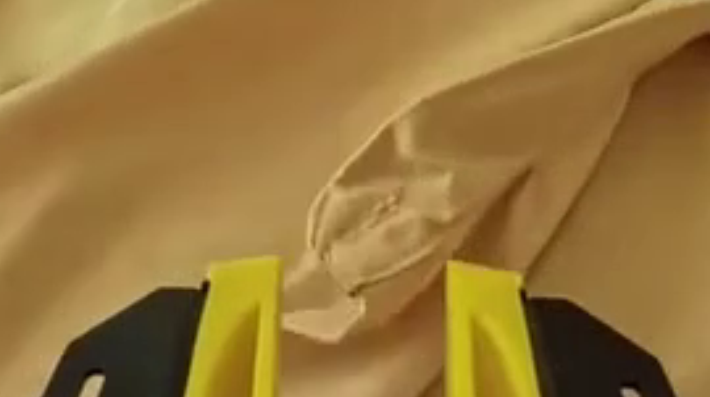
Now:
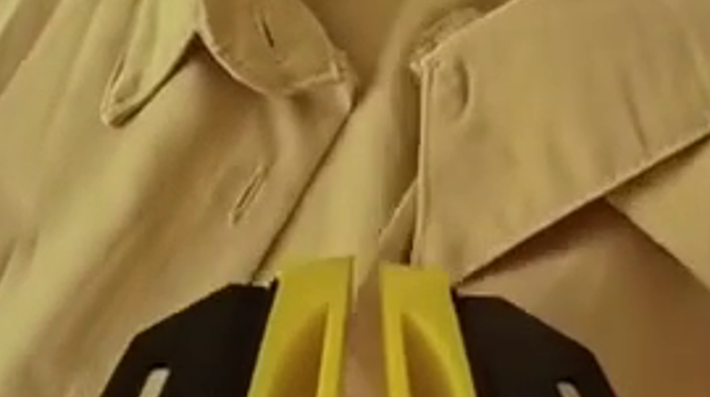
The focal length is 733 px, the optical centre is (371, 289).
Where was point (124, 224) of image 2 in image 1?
out of view
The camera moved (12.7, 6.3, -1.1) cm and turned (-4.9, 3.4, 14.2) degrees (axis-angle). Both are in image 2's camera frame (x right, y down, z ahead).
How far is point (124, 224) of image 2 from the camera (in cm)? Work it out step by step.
In image 1: out of view, so can't triangulate
Estimated depth: about 21.5 cm
